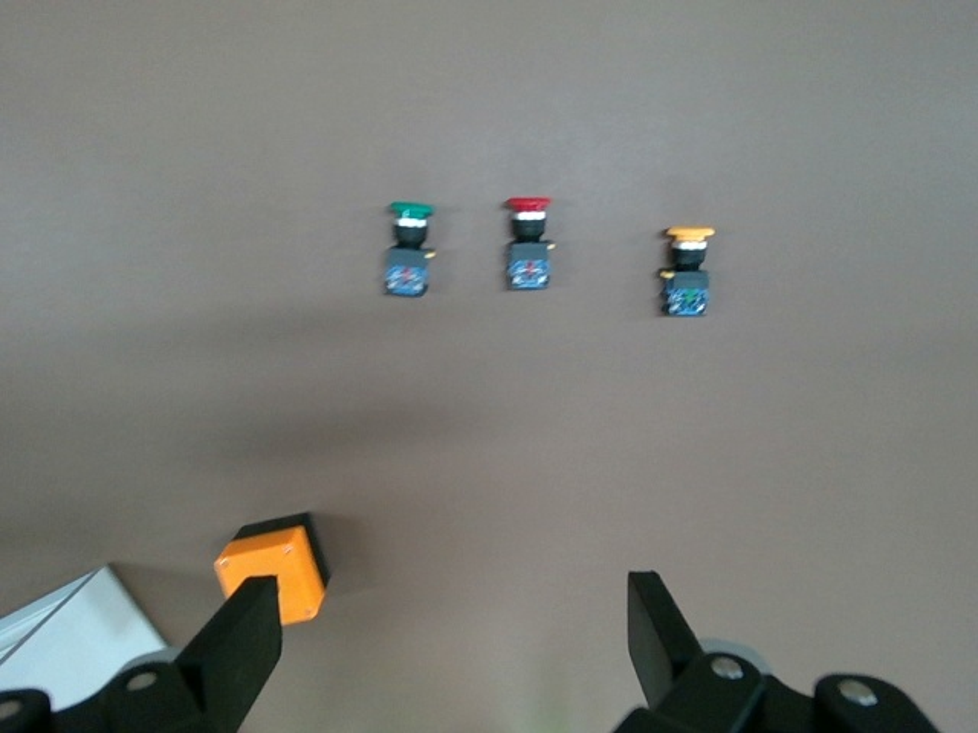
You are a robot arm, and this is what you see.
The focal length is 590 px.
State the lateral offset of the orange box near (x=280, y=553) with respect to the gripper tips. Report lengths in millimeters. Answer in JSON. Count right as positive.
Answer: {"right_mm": -176}
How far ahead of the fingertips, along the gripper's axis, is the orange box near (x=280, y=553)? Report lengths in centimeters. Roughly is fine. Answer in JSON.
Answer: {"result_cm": 35}
